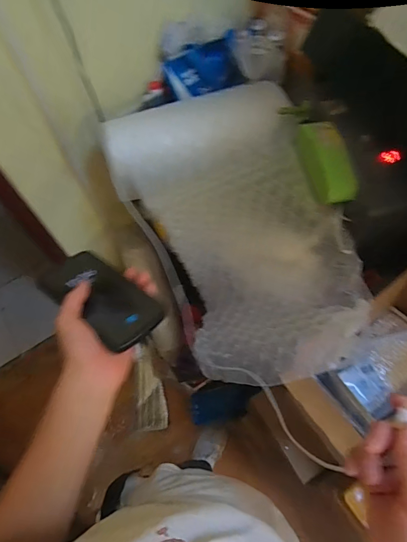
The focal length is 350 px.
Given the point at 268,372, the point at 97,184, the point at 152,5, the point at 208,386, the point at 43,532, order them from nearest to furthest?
the point at 43,532 < the point at 268,372 < the point at 152,5 < the point at 97,184 < the point at 208,386

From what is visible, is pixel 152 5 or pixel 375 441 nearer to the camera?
pixel 375 441

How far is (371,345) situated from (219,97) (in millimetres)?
638

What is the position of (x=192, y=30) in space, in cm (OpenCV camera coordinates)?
(-2.7, -57.4, 84.0)

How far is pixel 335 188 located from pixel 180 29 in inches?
21.85

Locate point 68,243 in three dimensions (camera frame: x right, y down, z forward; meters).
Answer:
(-0.418, -0.086, 1.096)

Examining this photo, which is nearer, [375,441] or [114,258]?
[375,441]

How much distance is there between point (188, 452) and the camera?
1279 millimetres

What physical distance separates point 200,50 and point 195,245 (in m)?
0.463

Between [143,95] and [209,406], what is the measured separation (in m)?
0.983

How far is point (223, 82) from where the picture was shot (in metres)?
0.866

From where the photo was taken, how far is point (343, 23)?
0.681m

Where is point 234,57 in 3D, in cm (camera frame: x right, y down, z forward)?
(7.2, -50.3, 83.3)

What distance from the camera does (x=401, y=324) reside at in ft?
2.475

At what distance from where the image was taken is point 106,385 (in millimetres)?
381

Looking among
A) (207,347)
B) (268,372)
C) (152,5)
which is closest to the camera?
(268,372)

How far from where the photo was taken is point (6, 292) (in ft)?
5.303

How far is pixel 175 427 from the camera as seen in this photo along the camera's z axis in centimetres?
134.3

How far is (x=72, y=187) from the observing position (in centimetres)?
100.7

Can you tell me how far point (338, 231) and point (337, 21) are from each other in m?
0.419

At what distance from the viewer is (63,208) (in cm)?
102.3

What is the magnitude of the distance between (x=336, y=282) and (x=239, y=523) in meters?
0.436
